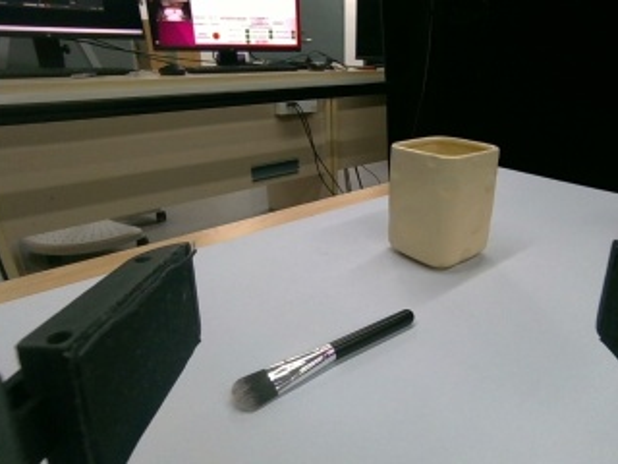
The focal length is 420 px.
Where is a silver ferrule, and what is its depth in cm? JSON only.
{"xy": [286, 372], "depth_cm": 26.1}
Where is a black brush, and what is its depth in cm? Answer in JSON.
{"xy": [259, 387], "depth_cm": 24.8}
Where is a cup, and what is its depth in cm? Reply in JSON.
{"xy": [443, 169], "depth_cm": 35.5}
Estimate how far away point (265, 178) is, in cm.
163.8
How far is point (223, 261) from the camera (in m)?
0.418
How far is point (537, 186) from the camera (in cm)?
64.3
